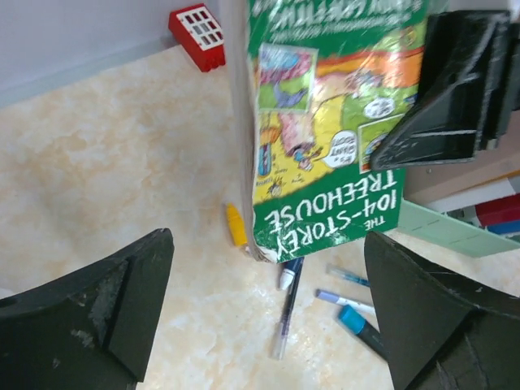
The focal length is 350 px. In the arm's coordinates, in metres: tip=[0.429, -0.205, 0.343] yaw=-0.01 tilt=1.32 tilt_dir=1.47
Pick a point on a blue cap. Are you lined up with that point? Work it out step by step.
Blue cap: at (352, 318)
Spot straight below the gripper: (180, 315)
Error right in the picture ≈ 0.235 m
Error up in the picture ≈ 0.002 m
Picture right, in the arm's axes = (cos(yaw), sin(yaw)) = (cos(-0.01), sin(-0.01)) = (1.000, -0.010)
Picture up, in the arm's axes = (-sin(yaw), cos(yaw)) = (0.010, 1.000)
Move = error right × picture right + error up × picture up = 0.235 × (1.000, -0.010) + 0.002 × (0.010, 1.000) = (0.235, 0.000) m
New position = tip + move = (0.429, -0.205) + (0.235, 0.000) = (0.664, -0.205) m
Distance to move = √(0.235² + 0.000²) = 0.235 m
Lined up (within 0.02 m)? 0.235 ≥ 0.02, so no
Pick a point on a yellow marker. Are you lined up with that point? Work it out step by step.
Yellow marker: at (235, 221)
Spot straight below the gripper: (180, 315)
Error right in the picture ≈ 0.059 m
Error up in the picture ≈ 0.122 m
Picture right, in the arm's axes = (cos(yaw), sin(yaw)) = (cos(-0.01), sin(-0.01)) = (1.000, -0.010)
Picture up, in the arm's axes = (-sin(yaw), cos(yaw)) = (0.010, 1.000)
Move = error right × picture right + error up × picture up = 0.059 × (1.000, -0.010) + 0.122 × (0.010, 1.000) = (0.060, 0.121) m
New position = tip + move = (0.429, -0.205) + (0.060, 0.121) = (0.489, -0.084) m
Distance to move = √(0.060² + 0.121²) = 0.135 m
Lined up (within 0.02 m)? 0.135 ≥ 0.02, so no
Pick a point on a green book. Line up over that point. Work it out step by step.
Green book: at (335, 49)
Spot straight below the gripper: (180, 315)
Error right in the picture ≈ 0.044 m
Error up in the picture ≈ 0.124 m
Picture right, in the arm's axes = (cos(yaw), sin(yaw)) = (cos(-0.01), sin(-0.01)) = (1.000, -0.010)
Picture up, in the arm's axes = (-sin(yaw), cos(yaw)) = (0.010, 1.000)
Move = error right × picture right + error up × picture up = 0.044 × (1.000, -0.010) + 0.124 × (0.010, 1.000) = (0.045, 0.124) m
New position = tip + move = (0.429, -0.205) + (0.045, 0.124) = (0.474, -0.081) m
Distance to move = √(0.045² + 0.124²) = 0.132 m
Already lined up (within 0.02 m)? 0.132 ≥ 0.02, so no
